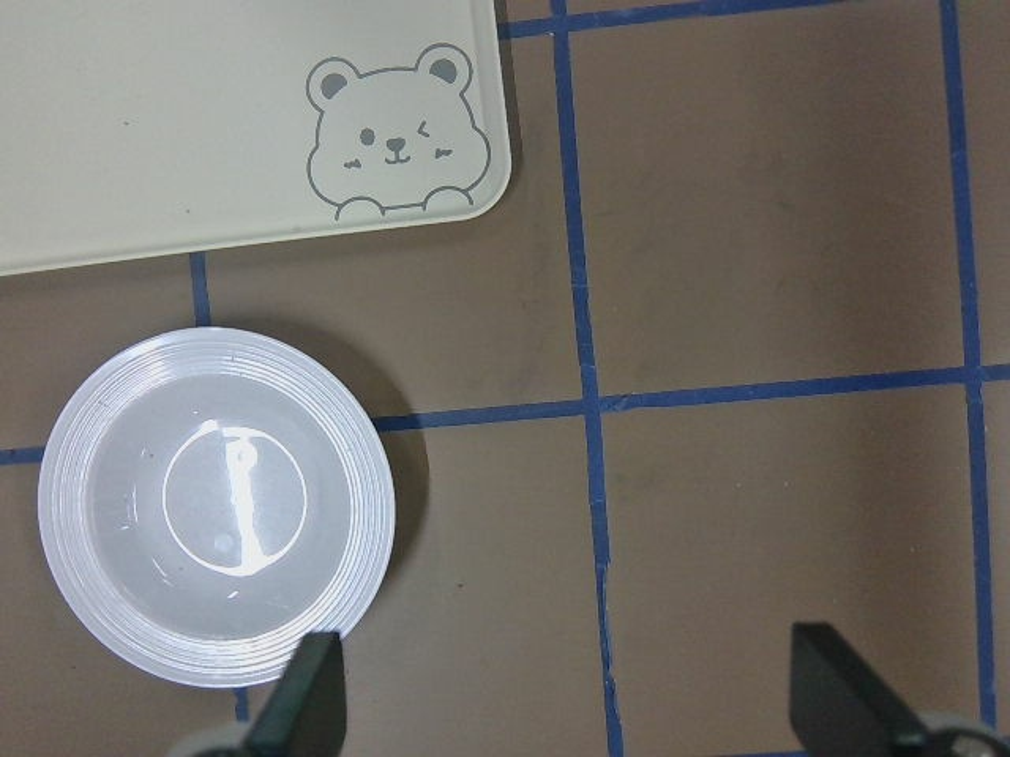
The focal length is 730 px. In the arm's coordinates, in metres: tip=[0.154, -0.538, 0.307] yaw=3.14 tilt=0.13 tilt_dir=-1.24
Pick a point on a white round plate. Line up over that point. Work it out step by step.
White round plate: pixel (215, 484)
Going straight down, the gripper lands at: (551, 474)
Error right in the picture ≈ -0.219 m
Error up in the picture ≈ -0.002 m
Picture right, in the arm's axes = (cos(yaw), sin(yaw)) = (cos(3.14), sin(3.14)) = (-1.000, 0.002)
Picture up, in the arm's axes = (-sin(yaw), cos(yaw)) = (-0.002, -1.000)
Move = error right × picture right + error up × picture up = -0.219 × (-1.000, 0.002) + (-0.002) × (-0.002, -1.000) = (0.219, 0.002) m
Goal = tip + move = (0.154, -0.538) + (0.219, 0.002) = (0.373, -0.536) m
Distance to move = √(0.219² + 0.002²) = 0.219 m
Lined up to begin with (within 0.02 m)? 0.219 ≥ 0.02, so no
